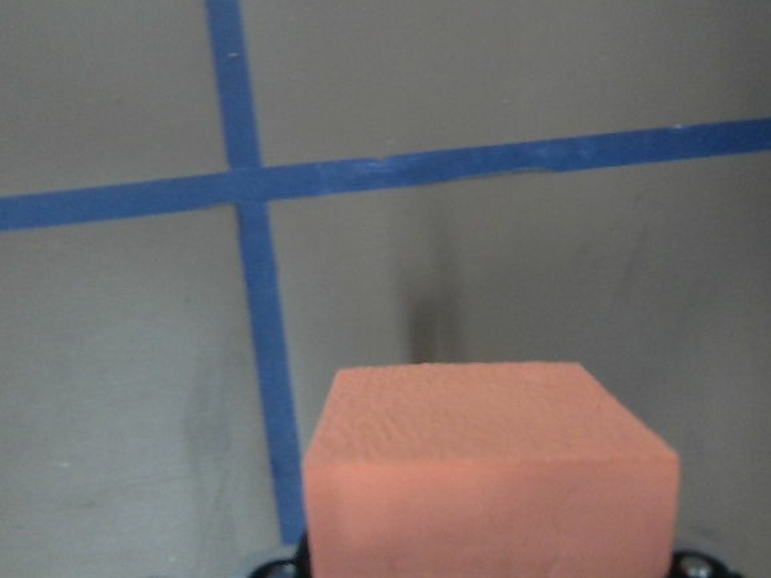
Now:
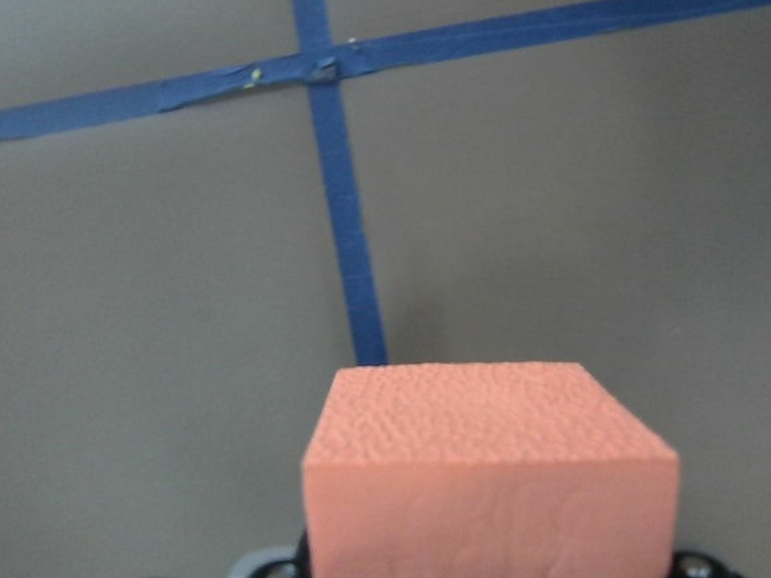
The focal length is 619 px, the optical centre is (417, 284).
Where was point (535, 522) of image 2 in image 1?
moved
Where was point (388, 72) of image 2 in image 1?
out of view
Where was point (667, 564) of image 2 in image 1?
on the gripper
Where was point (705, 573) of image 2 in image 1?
on the gripper
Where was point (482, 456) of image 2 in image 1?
moved
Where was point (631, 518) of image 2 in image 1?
moved
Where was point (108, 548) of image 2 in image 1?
out of view
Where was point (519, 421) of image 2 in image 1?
moved
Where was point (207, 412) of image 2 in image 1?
out of view
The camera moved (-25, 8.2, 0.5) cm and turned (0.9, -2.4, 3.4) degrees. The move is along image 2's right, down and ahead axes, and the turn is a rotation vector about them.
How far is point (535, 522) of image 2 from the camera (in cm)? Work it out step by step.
Same point in image 1: it moved, so can't triangulate
Estimated depth ≈ 10.1 cm
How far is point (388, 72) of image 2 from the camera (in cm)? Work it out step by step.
Same point in image 1: out of view, so can't triangulate
Estimated depth ≈ 18.5 cm
